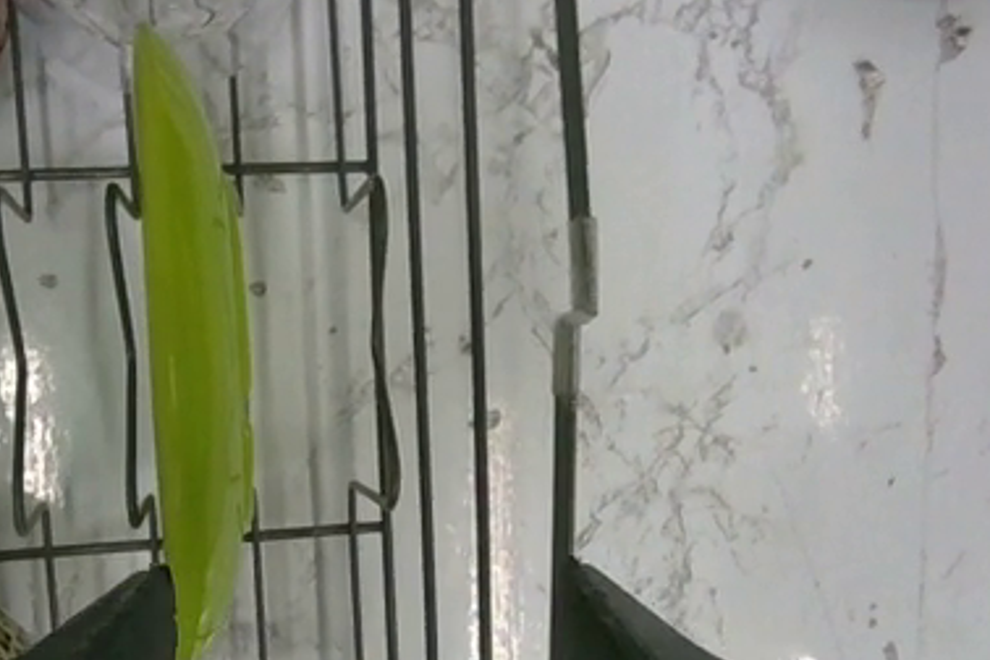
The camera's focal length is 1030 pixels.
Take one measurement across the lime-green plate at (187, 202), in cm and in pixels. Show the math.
True span ≈ 11.8 cm
Edges: (181, 64), (217, 631)
Span in the image = √((217 - 181)² + (631 - 64)²) = 568 px
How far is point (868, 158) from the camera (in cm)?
35.9
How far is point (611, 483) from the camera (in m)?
0.354
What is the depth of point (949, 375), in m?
0.373
